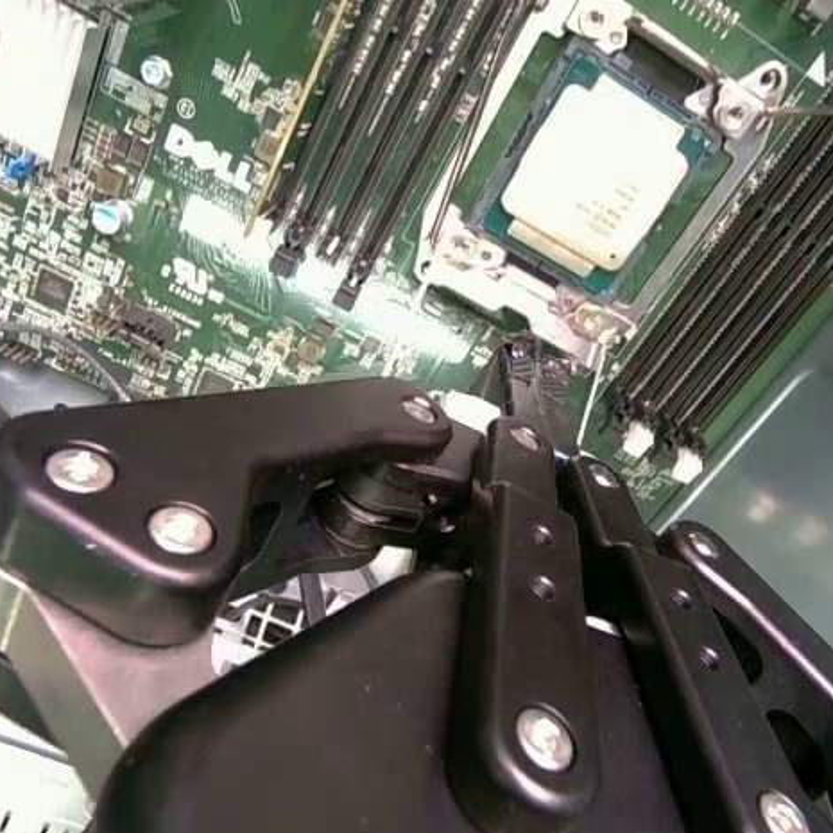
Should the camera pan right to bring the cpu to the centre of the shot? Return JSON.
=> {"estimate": "yes"}
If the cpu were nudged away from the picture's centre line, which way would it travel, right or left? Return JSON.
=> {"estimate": "right"}
